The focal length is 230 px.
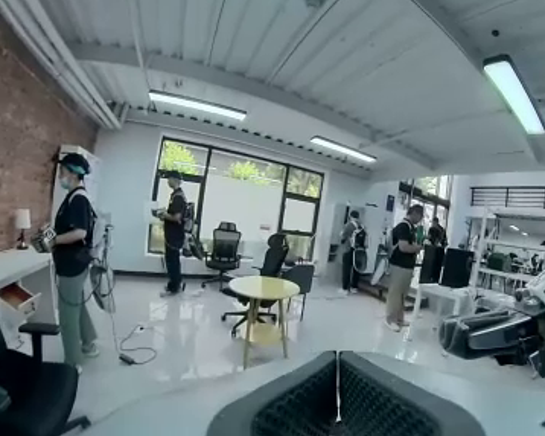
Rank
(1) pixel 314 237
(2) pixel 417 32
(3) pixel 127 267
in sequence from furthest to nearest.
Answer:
(1) pixel 314 237
(3) pixel 127 267
(2) pixel 417 32

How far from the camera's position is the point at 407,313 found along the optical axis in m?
3.37

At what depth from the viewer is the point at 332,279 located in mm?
5083

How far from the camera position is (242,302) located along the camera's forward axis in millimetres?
2538

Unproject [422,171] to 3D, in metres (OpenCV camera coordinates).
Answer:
(3.110, -1.069, 4.159)

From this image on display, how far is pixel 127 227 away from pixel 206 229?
1.49m

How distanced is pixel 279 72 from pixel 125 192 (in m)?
3.36

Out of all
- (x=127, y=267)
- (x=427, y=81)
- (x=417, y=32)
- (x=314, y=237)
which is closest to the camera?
(x=417, y=32)

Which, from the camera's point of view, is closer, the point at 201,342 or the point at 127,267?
the point at 201,342

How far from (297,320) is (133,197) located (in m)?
3.59

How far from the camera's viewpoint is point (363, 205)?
550.5cm

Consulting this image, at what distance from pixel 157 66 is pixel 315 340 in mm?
3617

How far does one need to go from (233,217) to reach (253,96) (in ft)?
8.89

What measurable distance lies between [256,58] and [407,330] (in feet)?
13.19

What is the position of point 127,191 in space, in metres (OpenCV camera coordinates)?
(-2.665, -0.508, 4.109)

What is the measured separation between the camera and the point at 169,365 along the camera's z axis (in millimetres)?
1802

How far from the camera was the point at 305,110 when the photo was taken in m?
2.98

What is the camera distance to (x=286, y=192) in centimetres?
534.3

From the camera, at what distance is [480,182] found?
4.72m

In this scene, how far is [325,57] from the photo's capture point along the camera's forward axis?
2.06 metres

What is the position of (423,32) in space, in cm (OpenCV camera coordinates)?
(110.6, -156.9, 133.9)

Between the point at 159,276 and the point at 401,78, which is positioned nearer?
the point at 401,78
